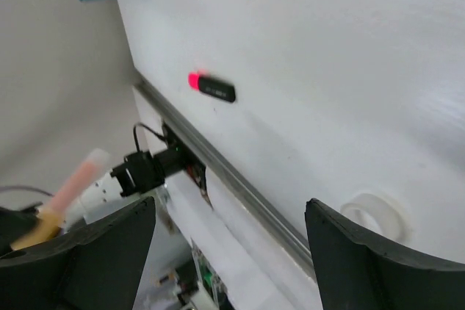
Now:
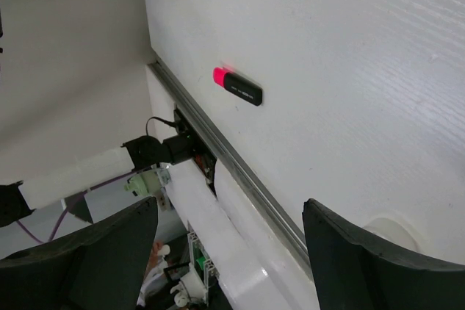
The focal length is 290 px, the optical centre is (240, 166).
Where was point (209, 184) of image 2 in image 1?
[204, 195]
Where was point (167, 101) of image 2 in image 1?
[155, 118]
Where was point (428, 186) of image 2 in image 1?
[397, 149]
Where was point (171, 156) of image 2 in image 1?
[162, 170]
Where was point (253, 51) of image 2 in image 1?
[219, 49]
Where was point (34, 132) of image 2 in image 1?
[29, 163]
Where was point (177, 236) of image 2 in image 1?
[186, 261]
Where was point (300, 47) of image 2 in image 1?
[259, 34]
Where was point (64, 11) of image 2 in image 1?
[46, 42]
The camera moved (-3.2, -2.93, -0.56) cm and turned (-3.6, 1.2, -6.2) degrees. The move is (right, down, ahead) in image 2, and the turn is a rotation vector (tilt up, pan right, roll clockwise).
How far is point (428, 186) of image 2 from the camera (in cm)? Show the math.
In image 1: (397, 149)
Lens distortion: small
Corrected for the turn = (397, 149) rotated by (3.6, -1.2, 6.2) degrees = (392, 148)
Disparity in y = 148 - 186 = -38 px
Pixels from centre = 148 - 166 = -18 px
Depth = (focal length · move down - pixels from centre · move ahead) / disparity = (290 · (-2.93) - (-18) · (-0.56)) / (-38) = (-849.7 - 10.08) / (-38) = -859.78 / (-38) = 22.6 cm
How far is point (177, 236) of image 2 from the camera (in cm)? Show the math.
In image 1: (186, 261)
Lens distortion: small
Corrected for the turn = (186, 261) rotated by (3.6, -1.2, 6.2) degrees = (172, 235)
Disparity in x = 172 - 177 = -5 px, too small to triangulate
Estimated depth ≈ 307.9 cm
